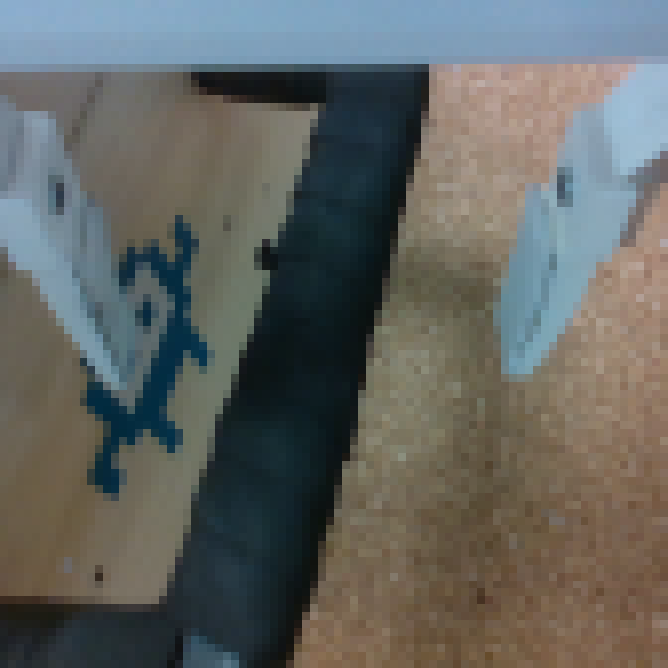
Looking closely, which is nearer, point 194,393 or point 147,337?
point 147,337

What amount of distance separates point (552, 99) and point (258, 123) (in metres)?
0.177

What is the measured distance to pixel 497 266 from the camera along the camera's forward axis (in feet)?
1.236

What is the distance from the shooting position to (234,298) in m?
0.306

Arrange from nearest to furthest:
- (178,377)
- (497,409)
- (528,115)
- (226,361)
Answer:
(178,377) < (226,361) < (497,409) < (528,115)

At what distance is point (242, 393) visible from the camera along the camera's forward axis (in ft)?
0.618

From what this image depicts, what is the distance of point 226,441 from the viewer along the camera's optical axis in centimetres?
18.4

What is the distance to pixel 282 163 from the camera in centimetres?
32.9

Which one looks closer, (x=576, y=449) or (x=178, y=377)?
(x=178, y=377)

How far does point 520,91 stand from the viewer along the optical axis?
0.424 metres

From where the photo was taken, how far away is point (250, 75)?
261mm

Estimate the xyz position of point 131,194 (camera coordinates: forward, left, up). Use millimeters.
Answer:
(245, 62, 41)

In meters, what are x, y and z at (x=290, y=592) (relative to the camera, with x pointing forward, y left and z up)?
(0.171, 0.011, -0.052)

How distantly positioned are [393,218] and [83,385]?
0.097 m

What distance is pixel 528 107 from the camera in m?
0.418

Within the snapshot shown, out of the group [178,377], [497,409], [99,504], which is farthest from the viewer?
[497,409]

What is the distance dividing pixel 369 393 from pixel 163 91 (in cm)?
15.7

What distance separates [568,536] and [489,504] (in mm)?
31

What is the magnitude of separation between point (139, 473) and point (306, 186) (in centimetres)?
10.7

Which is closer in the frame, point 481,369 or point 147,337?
point 147,337

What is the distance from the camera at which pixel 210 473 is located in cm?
18.2

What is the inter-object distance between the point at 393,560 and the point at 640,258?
167mm

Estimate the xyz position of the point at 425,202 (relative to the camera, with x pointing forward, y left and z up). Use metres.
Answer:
(0.402, -0.040, 0.064)
